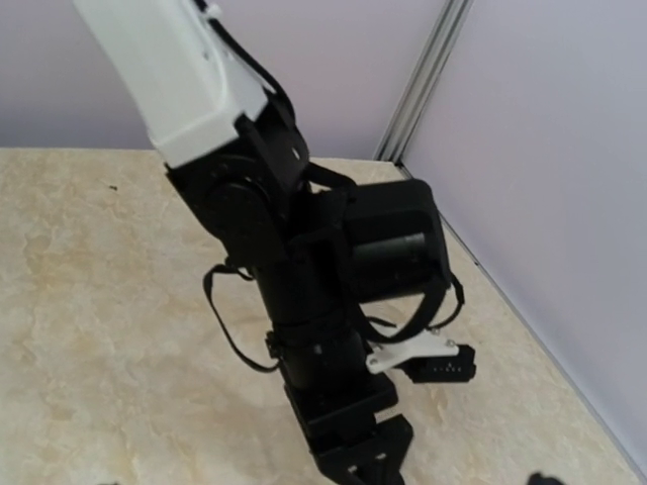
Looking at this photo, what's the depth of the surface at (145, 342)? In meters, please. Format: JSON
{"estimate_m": 0.456}
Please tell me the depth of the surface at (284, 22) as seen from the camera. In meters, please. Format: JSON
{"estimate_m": 0.700}
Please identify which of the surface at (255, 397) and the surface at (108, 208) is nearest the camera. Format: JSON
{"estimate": "surface at (255, 397)"}
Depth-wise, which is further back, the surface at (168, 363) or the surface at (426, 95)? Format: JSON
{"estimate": "surface at (426, 95)"}
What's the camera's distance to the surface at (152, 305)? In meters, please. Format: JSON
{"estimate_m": 0.491}
